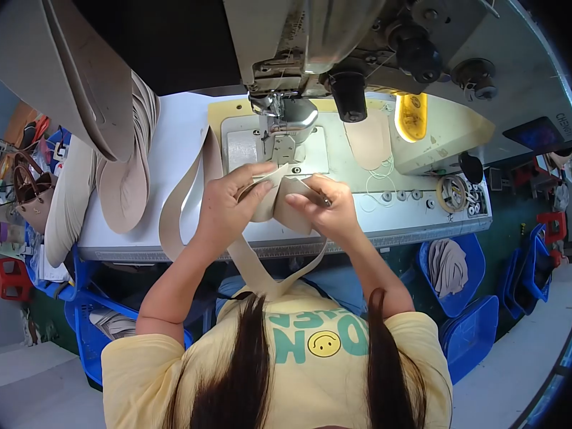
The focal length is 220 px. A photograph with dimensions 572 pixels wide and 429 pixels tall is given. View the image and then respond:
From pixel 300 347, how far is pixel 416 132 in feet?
0.810

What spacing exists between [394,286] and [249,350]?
0.254m

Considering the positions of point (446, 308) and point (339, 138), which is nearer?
point (339, 138)

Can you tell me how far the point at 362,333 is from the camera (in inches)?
8.97

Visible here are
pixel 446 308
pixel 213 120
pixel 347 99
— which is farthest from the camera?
pixel 446 308

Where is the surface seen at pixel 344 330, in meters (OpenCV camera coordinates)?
(0.074, 0.139, 0.234)

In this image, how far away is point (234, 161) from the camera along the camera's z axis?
412 mm

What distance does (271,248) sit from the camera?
0.417m

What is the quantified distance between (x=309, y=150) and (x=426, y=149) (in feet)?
0.739

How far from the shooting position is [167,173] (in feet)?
1.411

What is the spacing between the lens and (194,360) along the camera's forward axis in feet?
0.579

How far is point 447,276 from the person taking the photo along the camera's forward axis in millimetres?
1046

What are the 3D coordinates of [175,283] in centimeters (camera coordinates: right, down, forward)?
(-15.3, 9.7, 26.7)

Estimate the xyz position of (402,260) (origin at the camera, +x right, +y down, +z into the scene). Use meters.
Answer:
(0.715, 0.272, 1.190)

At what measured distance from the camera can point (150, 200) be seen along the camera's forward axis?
410mm

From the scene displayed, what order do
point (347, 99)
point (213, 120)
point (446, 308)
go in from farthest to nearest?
point (446, 308) → point (213, 120) → point (347, 99)

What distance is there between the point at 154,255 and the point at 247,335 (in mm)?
311

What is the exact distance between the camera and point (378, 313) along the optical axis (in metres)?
0.254

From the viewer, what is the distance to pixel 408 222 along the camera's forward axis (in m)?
0.430

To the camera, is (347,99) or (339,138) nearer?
(347,99)

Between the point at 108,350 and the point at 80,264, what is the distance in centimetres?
36.4

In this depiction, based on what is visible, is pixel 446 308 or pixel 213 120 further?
pixel 446 308

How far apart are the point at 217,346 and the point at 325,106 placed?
47.3 cm
